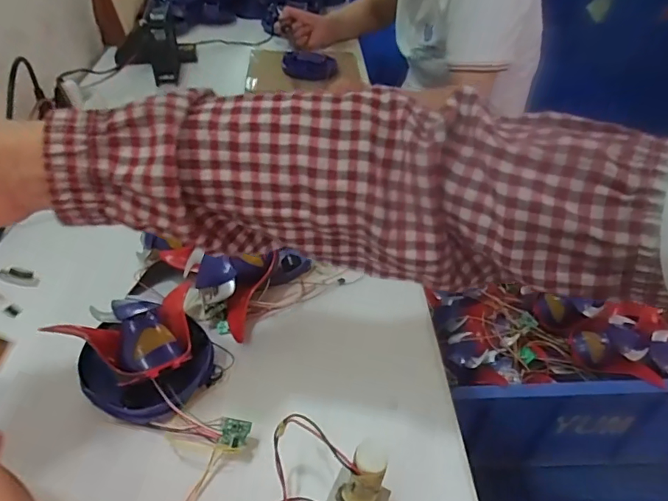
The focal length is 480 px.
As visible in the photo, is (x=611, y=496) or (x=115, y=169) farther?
(x=611, y=496)

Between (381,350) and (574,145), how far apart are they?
30.0cm

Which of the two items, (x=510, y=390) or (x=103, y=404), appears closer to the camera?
(x=103, y=404)

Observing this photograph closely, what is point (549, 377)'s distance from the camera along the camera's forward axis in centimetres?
62.7

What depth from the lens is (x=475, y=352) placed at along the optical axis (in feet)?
2.201

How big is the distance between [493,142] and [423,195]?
44mm

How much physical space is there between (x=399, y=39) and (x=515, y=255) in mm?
891

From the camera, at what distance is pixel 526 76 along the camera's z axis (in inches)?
35.97

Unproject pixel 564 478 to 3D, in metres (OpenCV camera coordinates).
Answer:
(0.358, 0.354, 0.745)

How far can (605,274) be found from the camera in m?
0.234

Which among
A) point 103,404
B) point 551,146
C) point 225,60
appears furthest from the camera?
point 225,60

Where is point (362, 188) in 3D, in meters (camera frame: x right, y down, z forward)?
(0.016, -0.034, 0.264)

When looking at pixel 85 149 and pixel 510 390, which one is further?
pixel 510 390

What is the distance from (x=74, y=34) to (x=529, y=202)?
0.942m

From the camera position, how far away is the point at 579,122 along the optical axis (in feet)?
0.814

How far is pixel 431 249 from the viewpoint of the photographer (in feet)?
0.896

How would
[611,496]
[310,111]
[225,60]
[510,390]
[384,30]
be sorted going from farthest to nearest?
[384,30]
[225,60]
[611,496]
[510,390]
[310,111]

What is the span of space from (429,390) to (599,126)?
0.280m

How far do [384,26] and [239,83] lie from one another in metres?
0.389

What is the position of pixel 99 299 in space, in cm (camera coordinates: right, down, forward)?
(-24.9, 5.2, 51.0)

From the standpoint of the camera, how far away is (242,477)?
38.2cm

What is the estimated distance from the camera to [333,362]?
0.469m

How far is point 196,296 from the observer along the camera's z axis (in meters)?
0.510
